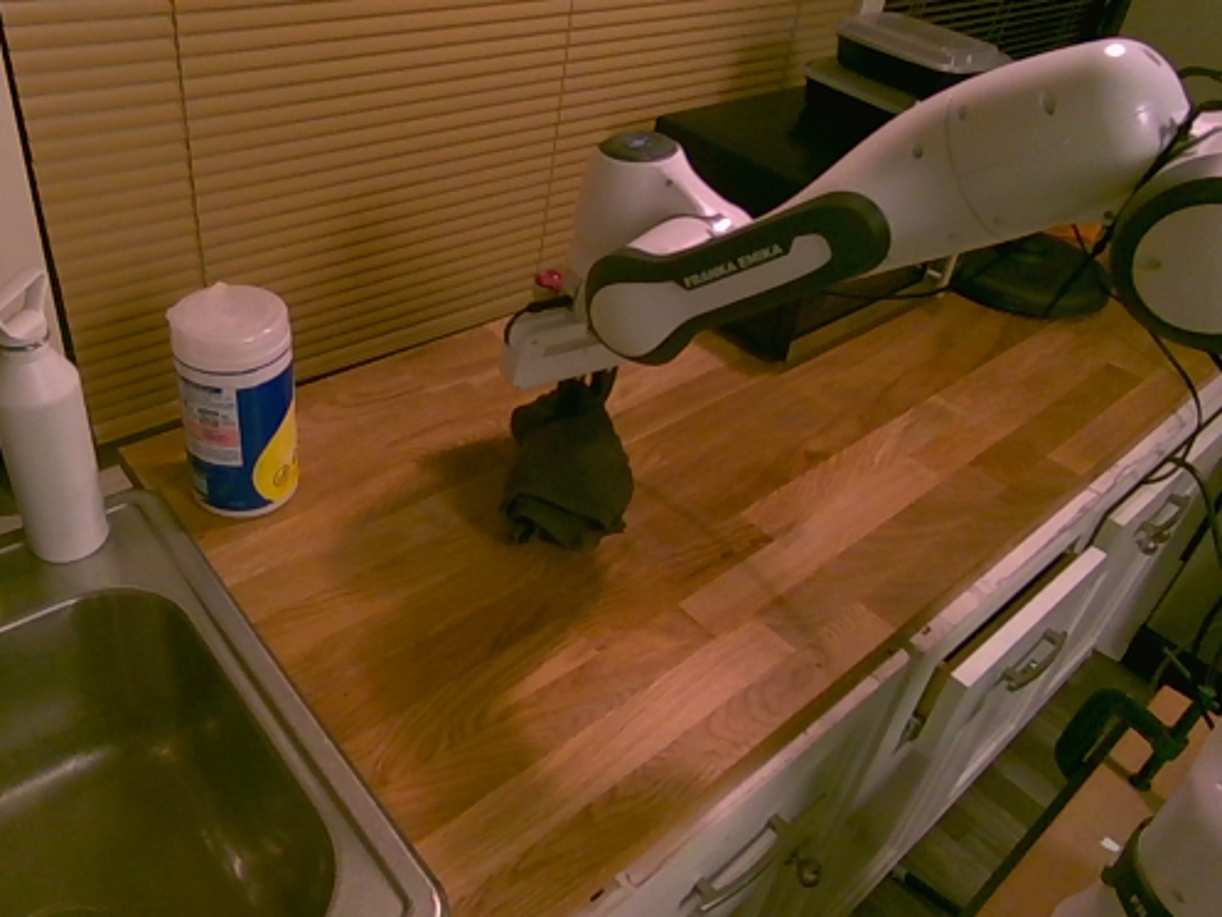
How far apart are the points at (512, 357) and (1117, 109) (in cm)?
53.7
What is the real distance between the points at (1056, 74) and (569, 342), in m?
0.48
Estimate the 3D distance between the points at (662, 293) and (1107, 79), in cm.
31.2
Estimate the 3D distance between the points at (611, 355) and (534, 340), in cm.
10.1
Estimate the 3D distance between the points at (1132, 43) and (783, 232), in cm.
22.4
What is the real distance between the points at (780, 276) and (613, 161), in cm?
20.3
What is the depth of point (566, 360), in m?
0.97
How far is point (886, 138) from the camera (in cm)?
66.2
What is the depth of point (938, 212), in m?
0.64
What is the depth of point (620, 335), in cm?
78.5
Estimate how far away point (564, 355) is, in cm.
95.9
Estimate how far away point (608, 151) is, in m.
0.84
